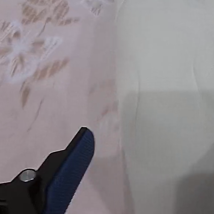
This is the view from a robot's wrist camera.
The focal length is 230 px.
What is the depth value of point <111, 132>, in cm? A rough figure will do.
24
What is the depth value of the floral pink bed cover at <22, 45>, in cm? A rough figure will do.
31
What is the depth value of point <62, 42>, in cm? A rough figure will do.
30
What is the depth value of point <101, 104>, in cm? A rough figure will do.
25
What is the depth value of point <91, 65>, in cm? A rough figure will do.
28
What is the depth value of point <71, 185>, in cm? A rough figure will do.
9
